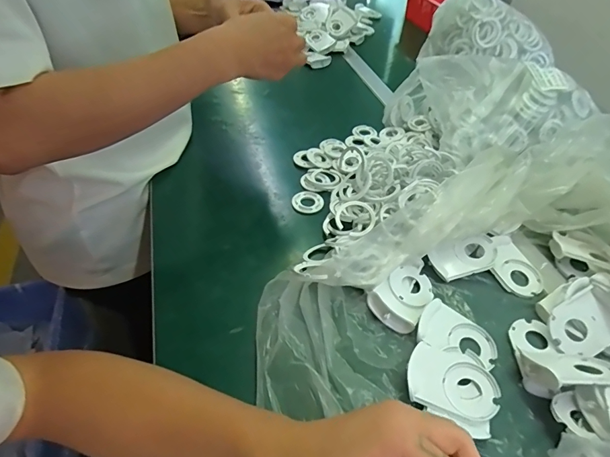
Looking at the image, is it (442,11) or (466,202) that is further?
(442,11)

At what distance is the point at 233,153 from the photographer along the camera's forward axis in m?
0.627

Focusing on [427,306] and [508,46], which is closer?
[427,306]

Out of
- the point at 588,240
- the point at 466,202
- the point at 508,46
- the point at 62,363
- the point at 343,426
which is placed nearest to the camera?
the point at 343,426

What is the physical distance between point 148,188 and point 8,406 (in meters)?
0.335

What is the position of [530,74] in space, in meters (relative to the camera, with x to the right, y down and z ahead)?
(0.357, -0.244, 0.581)

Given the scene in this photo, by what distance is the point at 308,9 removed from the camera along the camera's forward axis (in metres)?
1.054

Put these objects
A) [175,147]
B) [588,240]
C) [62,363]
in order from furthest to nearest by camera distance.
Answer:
[175,147] → [588,240] → [62,363]

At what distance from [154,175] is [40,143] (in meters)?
0.216

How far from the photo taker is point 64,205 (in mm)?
517

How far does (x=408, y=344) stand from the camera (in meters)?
0.391

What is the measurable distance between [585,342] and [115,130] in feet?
1.720

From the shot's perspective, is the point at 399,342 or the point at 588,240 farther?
the point at 588,240

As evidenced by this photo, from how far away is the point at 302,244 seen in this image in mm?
484

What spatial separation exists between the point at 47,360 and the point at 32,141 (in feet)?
0.619

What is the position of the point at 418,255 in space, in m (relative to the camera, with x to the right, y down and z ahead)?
(0.132, 0.032, 0.432)

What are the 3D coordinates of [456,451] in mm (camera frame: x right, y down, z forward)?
(97, 144, 238)

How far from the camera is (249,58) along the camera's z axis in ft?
1.331

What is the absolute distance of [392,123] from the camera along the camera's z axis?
689mm

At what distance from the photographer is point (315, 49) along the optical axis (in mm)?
951

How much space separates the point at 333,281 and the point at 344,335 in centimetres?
5.6

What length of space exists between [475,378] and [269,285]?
0.226m

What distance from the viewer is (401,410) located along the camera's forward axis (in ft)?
0.805
